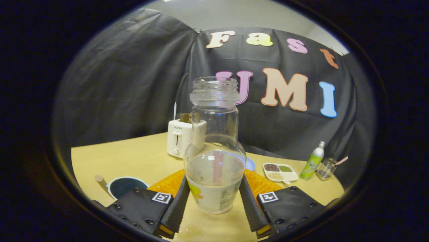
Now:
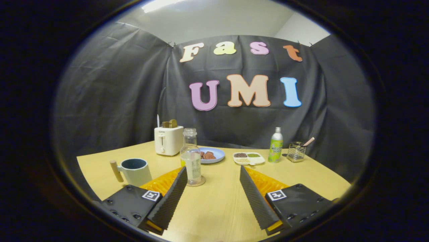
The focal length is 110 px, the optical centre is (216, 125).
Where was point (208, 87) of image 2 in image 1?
[239, 78]
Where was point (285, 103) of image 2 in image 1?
[321, 110]
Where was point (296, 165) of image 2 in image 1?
[322, 183]
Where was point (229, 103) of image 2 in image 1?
[262, 100]
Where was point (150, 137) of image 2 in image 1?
[164, 128]
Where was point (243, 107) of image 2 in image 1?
[278, 107]
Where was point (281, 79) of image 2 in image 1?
[320, 83]
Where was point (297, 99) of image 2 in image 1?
[333, 108]
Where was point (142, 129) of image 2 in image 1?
[154, 118]
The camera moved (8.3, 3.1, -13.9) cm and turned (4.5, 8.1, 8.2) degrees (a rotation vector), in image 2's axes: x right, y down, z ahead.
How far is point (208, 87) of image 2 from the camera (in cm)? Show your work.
Match in image 1: (239, 78)
Lens distortion: too large to triangulate
Depth by eye ~ 94.8 cm
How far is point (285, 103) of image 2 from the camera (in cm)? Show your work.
Match in image 1: (321, 110)
Lens distortion: too large to triangulate
Depth by eye ~ 74.8 cm
